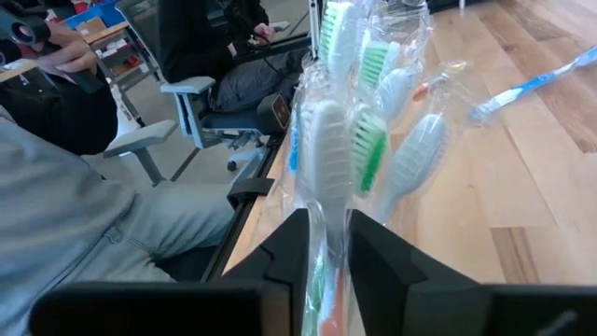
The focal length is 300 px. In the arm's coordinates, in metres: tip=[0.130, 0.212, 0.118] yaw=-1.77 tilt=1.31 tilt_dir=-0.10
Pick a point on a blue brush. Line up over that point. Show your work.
Blue brush: pixel (483, 111)
Going straight down, the gripper lands at: (328, 220)
Gap right in the image: about 0.168 m
Gap up in the image: about 0.248 m
Image right, in the arm's axes = (cos(yaw), sin(yaw)) = (cos(-1.77), sin(-1.77)) = (-0.198, -0.980)
Image up, in the arm's axes = (-sin(yaw), cos(yaw)) = (0.980, -0.198)
Move = gap right * image right + gap up * image up = 0.168 * (-0.198, -0.980) + 0.248 * (0.980, -0.198) = (0.210, -0.214) m
New position = tip + move = (0.130, 0.212) + (0.210, -0.214) = (0.340, -0.002) m
Length of the move = sqrt(0.210^2 + (-0.214)^2) = 0.300 m
Lined up to begin with (within 0.02 m)? 0.300 >= 0.02, so no
